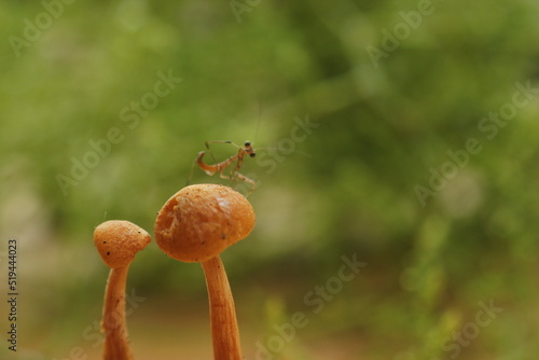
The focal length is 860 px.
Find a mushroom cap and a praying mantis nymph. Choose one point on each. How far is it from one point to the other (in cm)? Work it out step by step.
Mushroom cap: at (203, 222), depth ≈ 10.6 cm
Praying mantis nymph: at (227, 162), depth ≈ 13.8 cm
Gap in the image plane ≈ 0.8 cm
Depth gap = 13.8 - 10.6 = 3.2 cm
Distance = √(gap in the image plane² + depth gap²) = √(0.8² + 3.2²) = 3.3 cm
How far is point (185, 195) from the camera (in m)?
0.108
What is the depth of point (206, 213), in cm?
10.7
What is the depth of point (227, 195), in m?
0.109
